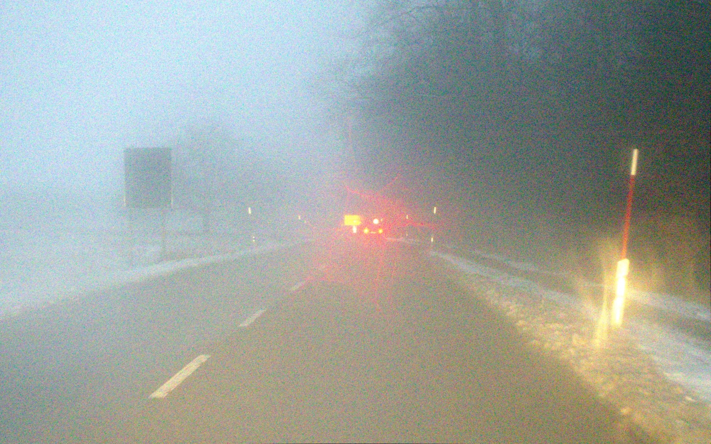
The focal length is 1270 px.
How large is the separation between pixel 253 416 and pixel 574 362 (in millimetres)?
4683

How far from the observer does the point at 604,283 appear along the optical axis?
14833 millimetres

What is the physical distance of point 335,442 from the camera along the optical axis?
8.35 metres

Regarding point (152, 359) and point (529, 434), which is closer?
point (529, 434)

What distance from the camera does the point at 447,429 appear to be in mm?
8793

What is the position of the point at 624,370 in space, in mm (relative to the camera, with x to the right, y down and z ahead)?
(2430, 1368, 11385)

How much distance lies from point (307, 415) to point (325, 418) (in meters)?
0.25

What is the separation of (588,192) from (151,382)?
6279mm

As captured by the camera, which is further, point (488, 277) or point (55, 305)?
point (488, 277)

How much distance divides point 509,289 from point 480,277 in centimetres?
464

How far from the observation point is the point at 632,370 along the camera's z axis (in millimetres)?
11443

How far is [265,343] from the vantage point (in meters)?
14.2

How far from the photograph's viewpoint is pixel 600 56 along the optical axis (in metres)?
26.5

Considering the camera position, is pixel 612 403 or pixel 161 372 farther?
pixel 161 372

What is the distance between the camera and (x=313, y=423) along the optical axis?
9.03 meters

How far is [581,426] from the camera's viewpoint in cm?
911

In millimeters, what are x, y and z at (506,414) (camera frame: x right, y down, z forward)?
(1149, 1474, 9529)

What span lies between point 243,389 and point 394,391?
4.21ft

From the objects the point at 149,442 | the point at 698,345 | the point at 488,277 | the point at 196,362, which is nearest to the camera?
the point at 149,442

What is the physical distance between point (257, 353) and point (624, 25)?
1527cm

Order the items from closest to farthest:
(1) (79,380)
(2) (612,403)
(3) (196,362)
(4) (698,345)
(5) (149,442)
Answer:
(5) (149,442), (2) (612,403), (1) (79,380), (3) (196,362), (4) (698,345)

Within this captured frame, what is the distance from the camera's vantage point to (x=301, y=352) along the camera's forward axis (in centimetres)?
1330

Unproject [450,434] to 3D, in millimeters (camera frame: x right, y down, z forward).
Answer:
(666, 1481, 8699)
